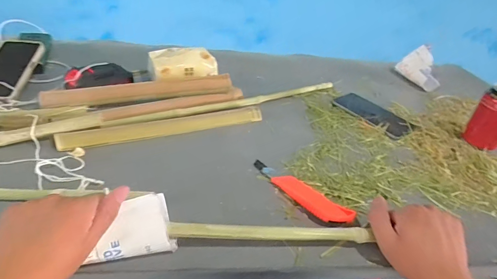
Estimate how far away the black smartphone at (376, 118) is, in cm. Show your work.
Edges: (341, 95), (407, 133)
Real size across the view ≈ 15.5 cm
Apparent size = sqrt((407 - 341)^2 + (133 - 95)^2) = 76 px
Focal length ≈ 340 px
Distance = focal length * real size / apparent size = 340 * 15.5 / 76 = 69.3 cm
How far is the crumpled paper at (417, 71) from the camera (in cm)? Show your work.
Edges: (408, 53), (435, 89)
Real size across the view ≈ 11.4 cm
Apparent size = sqrt((435 - 408)^2 + (89 - 53)^2) = 45 px
Distance = focal length * real size / apparent size = 340 * 11.4 / 45 = 86.1 cm
